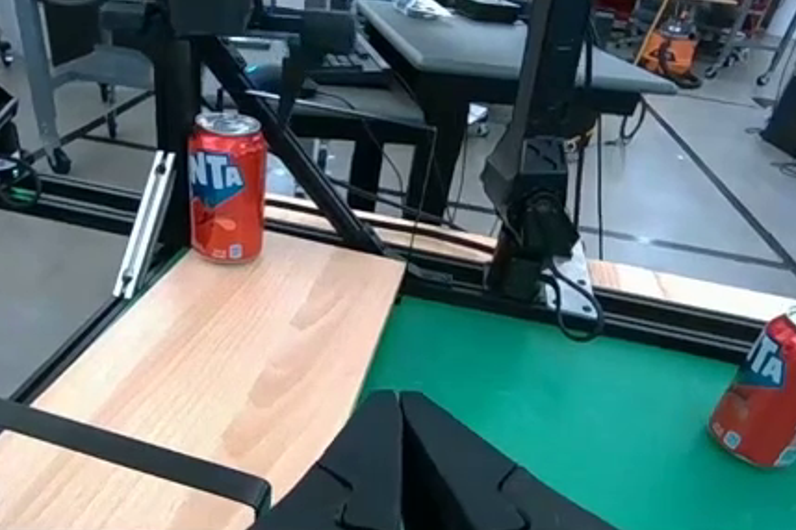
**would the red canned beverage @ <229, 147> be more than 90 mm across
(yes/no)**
no

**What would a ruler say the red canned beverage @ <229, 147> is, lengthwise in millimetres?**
126

